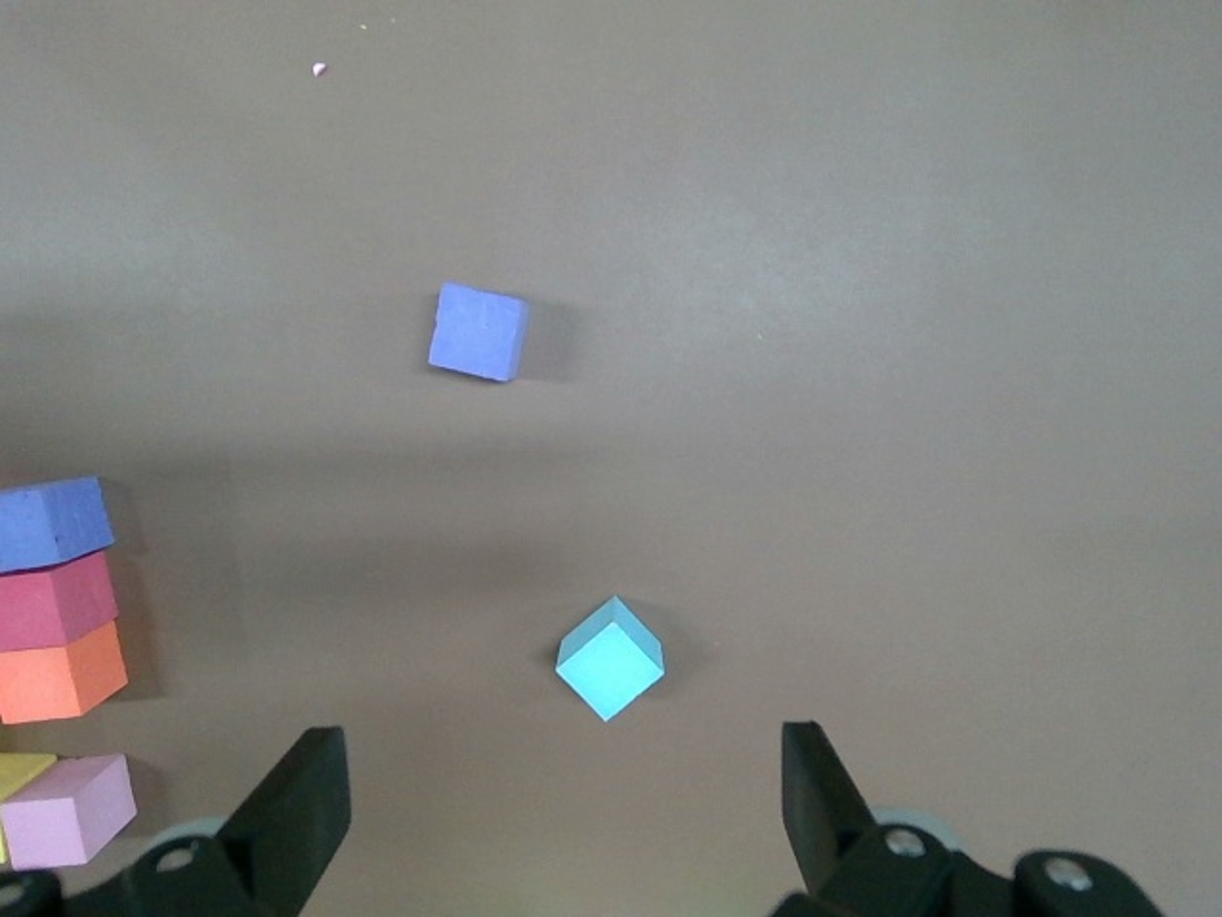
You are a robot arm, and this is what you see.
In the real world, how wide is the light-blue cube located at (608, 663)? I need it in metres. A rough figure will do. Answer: 0.07 metres.
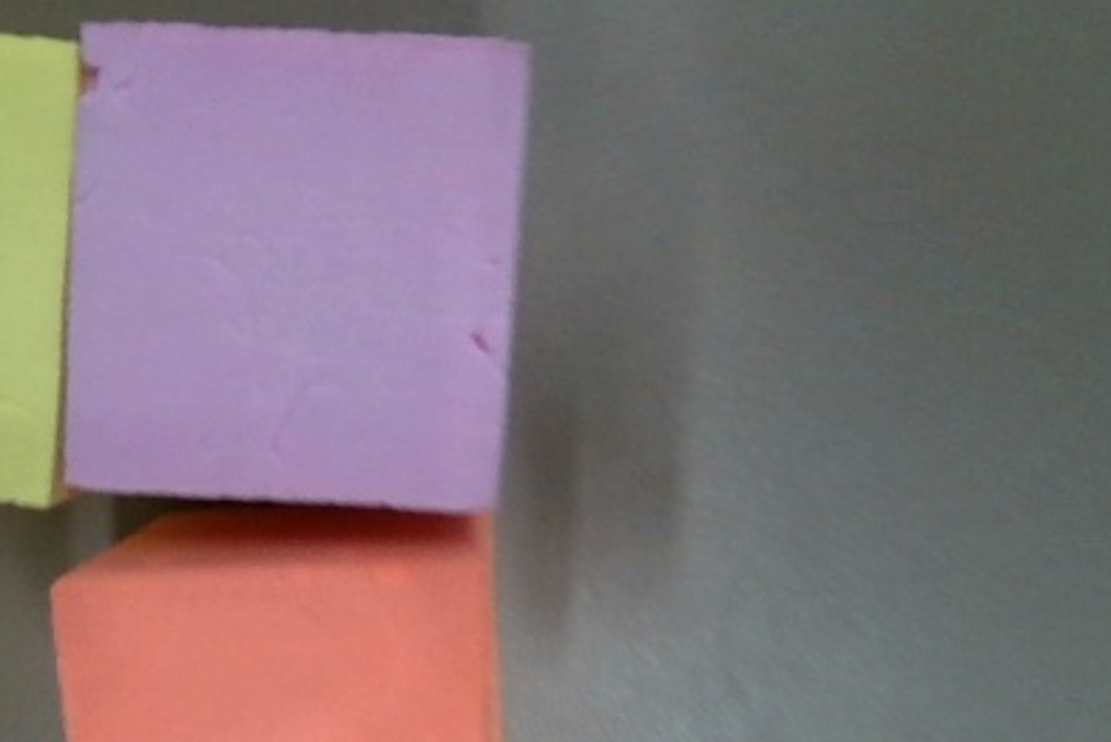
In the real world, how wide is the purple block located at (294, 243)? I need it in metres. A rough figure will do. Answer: 0.06 metres.
